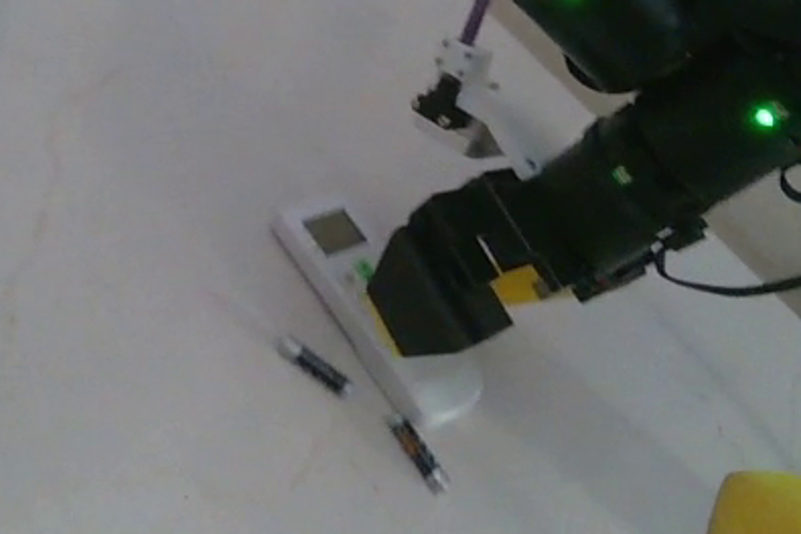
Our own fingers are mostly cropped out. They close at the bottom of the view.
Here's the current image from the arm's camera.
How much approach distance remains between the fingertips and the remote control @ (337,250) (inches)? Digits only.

13.2

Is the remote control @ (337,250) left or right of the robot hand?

right

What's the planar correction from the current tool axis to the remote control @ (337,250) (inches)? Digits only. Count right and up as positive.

[0.8, -5.6]

